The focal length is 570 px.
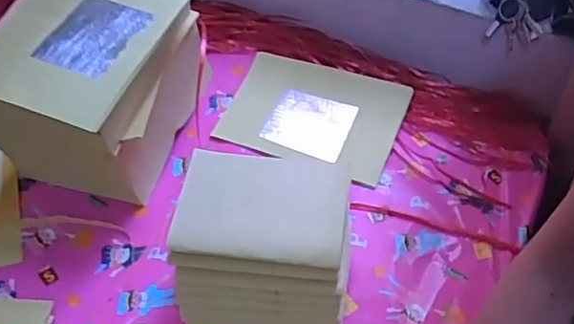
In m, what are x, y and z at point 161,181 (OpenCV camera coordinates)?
(-0.155, 0.024, 0.735)

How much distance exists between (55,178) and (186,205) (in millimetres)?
256

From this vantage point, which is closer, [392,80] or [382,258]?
[382,258]

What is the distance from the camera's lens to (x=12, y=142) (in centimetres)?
67.3

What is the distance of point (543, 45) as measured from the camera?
657 millimetres

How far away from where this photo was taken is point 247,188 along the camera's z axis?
0.578 meters

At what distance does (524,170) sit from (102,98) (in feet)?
1.646

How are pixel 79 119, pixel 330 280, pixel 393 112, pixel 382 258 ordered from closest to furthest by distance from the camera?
pixel 330 280 < pixel 79 119 < pixel 382 258 < pixel 393 112

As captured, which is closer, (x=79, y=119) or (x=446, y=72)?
(x=79, y=119)

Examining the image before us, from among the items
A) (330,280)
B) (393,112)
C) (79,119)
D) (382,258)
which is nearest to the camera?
(330,280)

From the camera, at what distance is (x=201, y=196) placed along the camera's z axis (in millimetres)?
564

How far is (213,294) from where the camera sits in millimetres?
564

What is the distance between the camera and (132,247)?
681 millimetres

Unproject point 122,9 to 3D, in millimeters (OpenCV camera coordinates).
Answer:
(-183, -172, 671)

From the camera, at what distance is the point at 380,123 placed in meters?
0.747

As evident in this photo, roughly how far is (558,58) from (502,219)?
0.676 ft

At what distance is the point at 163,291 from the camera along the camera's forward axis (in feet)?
2.114

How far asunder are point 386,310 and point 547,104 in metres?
0.341

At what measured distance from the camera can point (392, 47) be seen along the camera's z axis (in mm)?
787

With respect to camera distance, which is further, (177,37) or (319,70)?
(319,70)

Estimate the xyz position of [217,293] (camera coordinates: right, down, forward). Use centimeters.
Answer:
(-6.7, 12.9, 56.2)

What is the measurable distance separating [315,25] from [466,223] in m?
0.365

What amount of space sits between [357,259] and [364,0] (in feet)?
1.131
